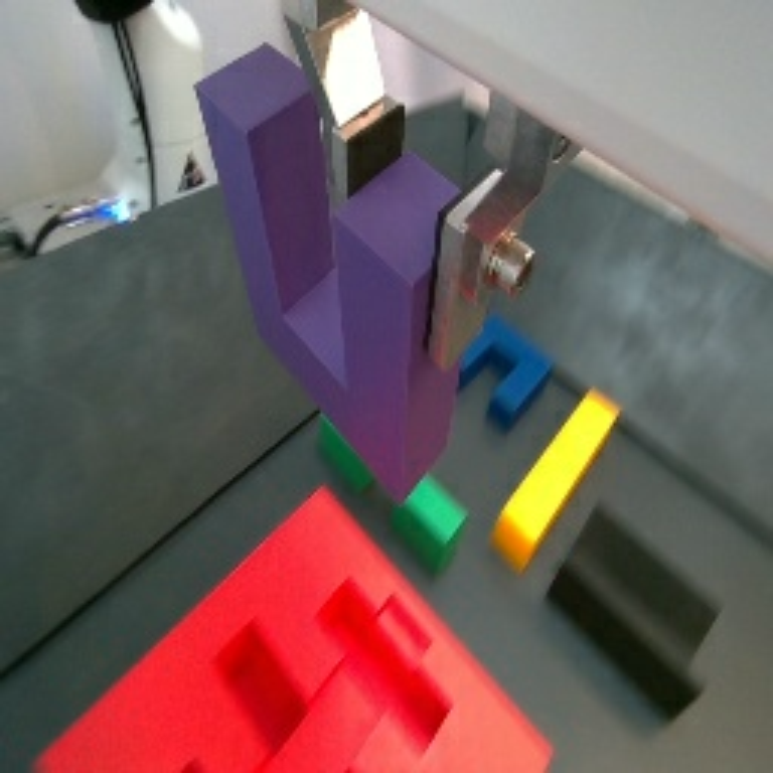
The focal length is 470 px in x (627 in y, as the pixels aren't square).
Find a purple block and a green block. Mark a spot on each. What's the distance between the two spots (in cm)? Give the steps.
Purple block: at (351, 324), depth ~ 15.3 cm
Green block: at (430, 520), depth ~ 42.1 cm
Offset in the image plane ~ 11.7 cm
Depth offset = 42.1 - 15.3 = 26.8 cm
Straight-line distance = sqrt(offset in the image plane**2 + depth offset**2) = sqrt(11.7**2 + 26.8**2) = 29.2 cm
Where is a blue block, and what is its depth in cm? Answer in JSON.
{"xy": [496, 345], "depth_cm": 60.3}
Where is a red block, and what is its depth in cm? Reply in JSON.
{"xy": [315, 653], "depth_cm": 33.5}
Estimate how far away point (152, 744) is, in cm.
29.1
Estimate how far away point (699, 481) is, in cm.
54.3
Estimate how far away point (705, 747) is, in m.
0.382
